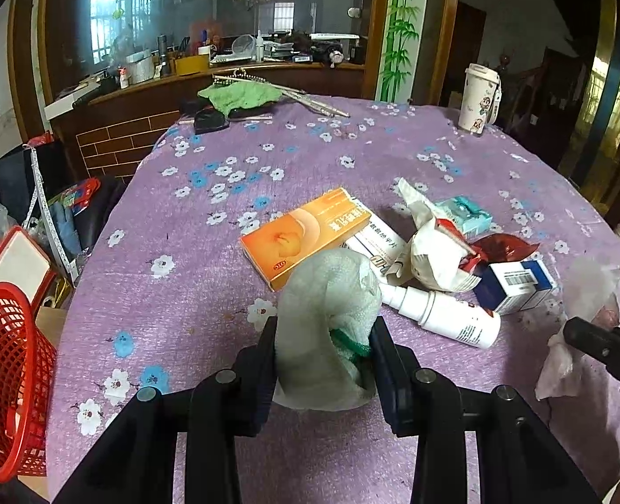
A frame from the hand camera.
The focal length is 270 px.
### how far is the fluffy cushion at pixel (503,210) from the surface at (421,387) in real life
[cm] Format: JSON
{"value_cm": null}

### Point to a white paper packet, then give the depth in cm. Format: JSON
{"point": [434, 255], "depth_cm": 17.2}

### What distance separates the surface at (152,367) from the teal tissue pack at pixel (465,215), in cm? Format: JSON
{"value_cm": 33.2}

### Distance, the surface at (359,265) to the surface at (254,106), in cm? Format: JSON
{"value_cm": 48.6}

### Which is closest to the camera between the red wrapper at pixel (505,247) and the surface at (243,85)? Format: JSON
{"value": "red wrapper at pixel (505,247)"}

